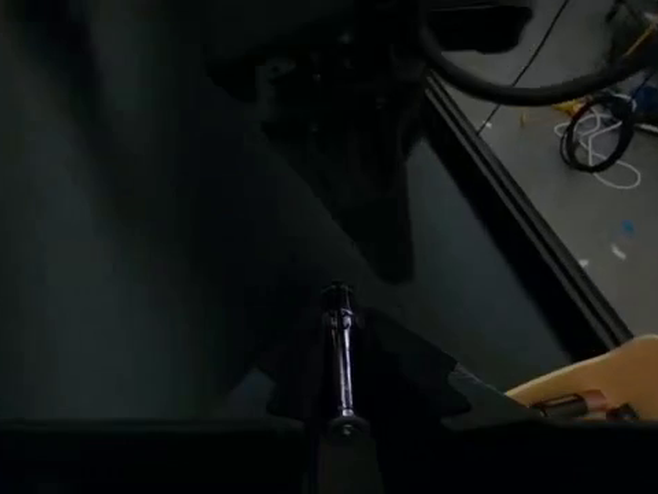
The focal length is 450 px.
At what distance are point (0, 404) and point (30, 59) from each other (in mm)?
320

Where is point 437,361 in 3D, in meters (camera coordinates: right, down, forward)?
(0.018, 0.020, 0.078)

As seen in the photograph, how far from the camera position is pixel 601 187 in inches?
74.38

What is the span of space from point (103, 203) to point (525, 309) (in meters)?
0.320

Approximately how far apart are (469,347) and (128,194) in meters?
0.268

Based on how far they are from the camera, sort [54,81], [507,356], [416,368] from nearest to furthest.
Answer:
[416,368]
[507,356]
[54,81]

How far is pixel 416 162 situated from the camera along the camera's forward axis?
0.413 meters

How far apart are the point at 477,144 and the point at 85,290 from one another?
0.348 metres

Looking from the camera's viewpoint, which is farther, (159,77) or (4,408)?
(159,77)

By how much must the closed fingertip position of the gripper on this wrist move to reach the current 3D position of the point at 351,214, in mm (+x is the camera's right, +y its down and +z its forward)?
(7, -31, 65)

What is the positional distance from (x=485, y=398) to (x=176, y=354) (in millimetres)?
231

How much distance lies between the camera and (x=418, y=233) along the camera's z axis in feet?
1.188

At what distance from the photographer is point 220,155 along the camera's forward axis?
0.365 metres

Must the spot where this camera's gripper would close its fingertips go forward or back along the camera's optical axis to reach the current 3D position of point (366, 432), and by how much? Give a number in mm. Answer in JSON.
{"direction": "back", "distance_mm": 29}

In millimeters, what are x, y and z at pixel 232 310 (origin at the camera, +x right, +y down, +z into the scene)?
(-63, 42, 286)

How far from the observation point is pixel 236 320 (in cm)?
28.3

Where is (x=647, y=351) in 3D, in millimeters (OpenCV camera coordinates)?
(186, 62, 274)

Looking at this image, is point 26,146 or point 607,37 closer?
point 26,146

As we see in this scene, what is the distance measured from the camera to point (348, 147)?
0.168 meters

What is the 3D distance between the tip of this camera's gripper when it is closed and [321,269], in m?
0.211

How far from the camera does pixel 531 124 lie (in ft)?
6.744

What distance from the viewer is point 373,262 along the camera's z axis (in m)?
0.179

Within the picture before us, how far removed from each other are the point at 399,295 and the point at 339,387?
243 mm

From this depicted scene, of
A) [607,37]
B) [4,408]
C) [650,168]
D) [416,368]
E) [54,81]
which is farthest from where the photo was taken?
[607,37]

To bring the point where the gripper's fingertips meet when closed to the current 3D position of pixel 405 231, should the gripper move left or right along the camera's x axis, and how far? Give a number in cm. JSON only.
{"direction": "right", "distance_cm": 2.9}

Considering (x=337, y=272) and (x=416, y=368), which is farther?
(x=337, y=272)

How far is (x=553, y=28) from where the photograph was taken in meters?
2.659
